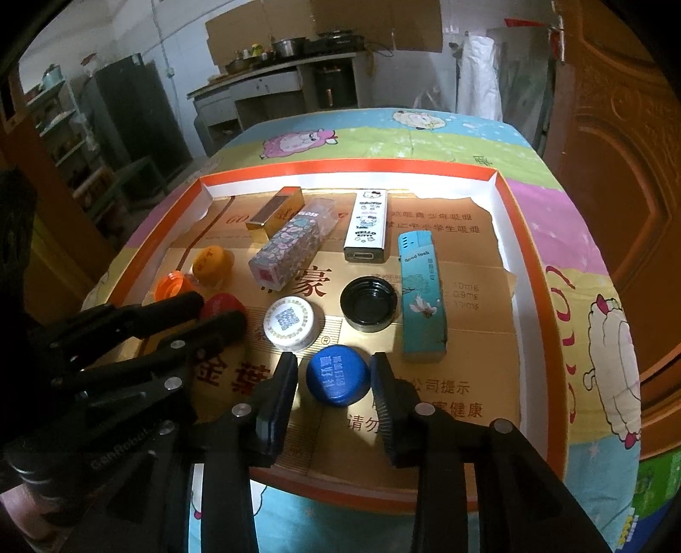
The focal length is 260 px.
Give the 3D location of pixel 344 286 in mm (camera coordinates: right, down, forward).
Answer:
(5, -3, 158)

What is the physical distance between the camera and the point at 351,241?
0.164 meters

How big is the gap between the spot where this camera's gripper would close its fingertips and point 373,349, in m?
0.020

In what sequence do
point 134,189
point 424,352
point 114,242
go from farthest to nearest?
point 134,189 → point 114,242 → point 424,352

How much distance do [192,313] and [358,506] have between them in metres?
0.148

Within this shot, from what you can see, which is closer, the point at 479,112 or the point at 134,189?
the point at 479,112

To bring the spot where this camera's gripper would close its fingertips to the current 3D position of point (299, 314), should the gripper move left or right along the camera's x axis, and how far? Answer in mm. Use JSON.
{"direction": "left", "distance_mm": 20}

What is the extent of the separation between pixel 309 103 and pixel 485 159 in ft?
4.896

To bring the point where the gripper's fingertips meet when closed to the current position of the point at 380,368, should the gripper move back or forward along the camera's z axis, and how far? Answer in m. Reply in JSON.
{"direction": "back", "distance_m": 0.025}

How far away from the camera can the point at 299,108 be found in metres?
1.442

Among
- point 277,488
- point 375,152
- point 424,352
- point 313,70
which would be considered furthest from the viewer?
point 313,70

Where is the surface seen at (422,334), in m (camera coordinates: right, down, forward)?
(0.042, 0.021, 0.121)

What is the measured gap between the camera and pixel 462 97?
3.006 ft

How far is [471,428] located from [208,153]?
2.510m

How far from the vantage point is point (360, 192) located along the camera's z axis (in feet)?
0.666

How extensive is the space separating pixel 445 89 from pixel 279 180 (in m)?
1.857

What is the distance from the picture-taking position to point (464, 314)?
136 millimetres

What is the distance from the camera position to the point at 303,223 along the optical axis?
168 mm

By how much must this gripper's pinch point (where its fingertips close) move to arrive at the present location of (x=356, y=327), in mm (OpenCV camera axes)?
(10, -17, 7)

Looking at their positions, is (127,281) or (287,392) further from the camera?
(127,281)

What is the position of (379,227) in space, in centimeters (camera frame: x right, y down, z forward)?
(2.9, -4.2, 16.9)

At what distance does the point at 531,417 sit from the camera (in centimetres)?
9.2

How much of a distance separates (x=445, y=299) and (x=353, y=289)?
5.4 centimetres

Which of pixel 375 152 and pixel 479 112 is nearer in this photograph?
pixel 375 152

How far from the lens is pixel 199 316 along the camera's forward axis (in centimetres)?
15.1

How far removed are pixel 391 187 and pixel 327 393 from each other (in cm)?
17.8

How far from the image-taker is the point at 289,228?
16.7 cm
